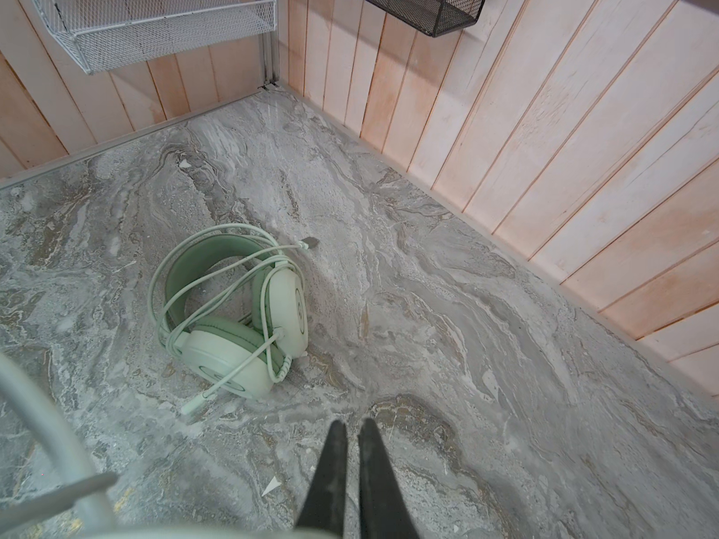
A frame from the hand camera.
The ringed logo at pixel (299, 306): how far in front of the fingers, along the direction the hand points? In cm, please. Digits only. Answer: 22.1
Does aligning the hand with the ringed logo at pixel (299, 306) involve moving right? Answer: no
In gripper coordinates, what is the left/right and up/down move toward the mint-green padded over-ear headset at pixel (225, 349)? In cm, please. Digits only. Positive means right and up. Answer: [-11.3, -10.5]
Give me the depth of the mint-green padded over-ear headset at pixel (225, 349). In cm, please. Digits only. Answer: 28.0
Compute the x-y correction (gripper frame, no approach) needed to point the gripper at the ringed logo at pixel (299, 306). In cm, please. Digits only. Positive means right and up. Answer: [-5.4, -10.4]
